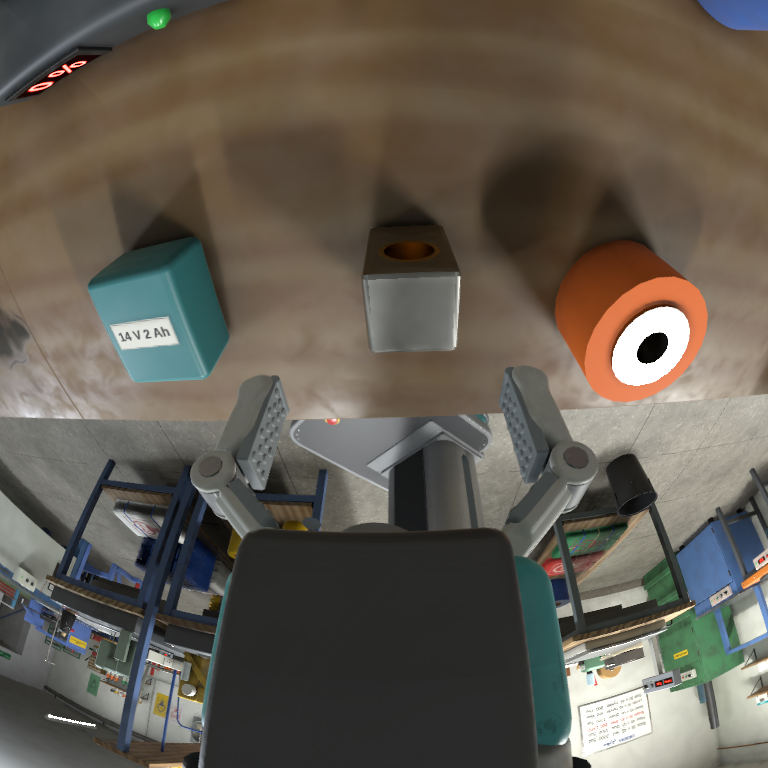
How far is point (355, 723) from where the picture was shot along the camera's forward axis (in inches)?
0.92

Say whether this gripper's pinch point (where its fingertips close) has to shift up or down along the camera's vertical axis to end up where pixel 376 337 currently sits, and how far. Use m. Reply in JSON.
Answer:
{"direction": "up", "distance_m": 0.023}

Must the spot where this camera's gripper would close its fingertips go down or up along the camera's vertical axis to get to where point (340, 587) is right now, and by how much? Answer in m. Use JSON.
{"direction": "down", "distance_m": 0.019}

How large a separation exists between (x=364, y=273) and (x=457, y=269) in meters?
0.041

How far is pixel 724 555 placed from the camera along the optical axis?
6.896 ft

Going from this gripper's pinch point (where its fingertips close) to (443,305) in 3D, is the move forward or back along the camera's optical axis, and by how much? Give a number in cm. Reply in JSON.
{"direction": "forward", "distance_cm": 4.7}

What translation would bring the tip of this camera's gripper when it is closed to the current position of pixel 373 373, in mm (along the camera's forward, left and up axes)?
(164, 10, 9)

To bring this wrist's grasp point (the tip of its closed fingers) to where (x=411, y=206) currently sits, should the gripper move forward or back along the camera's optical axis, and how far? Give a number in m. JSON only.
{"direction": "forward", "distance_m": 0.082}

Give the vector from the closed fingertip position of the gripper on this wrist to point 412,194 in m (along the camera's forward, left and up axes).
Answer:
(0.077, -0.014, 0.109)

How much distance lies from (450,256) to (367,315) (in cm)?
4.8

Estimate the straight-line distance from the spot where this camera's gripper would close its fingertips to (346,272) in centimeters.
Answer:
13.4

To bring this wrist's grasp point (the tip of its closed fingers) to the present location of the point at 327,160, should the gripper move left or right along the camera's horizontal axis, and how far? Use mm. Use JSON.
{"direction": "left", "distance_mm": 34}

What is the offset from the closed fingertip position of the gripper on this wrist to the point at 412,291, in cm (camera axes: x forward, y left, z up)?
(4.3, -1.0, 4.2)

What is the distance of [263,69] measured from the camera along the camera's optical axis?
0.146m

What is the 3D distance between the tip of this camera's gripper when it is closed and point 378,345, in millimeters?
65

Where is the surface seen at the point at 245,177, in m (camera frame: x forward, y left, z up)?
(0.188, 0.081, 0.121)

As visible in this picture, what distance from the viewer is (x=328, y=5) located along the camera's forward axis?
123mm

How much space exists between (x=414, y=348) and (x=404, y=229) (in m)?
0.073

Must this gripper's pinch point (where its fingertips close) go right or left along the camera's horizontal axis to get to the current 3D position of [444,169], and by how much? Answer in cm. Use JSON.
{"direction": "right", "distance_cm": 3.1}

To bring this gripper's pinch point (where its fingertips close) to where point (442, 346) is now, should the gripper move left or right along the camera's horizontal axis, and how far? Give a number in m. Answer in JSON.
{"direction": "right", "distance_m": 0.026}
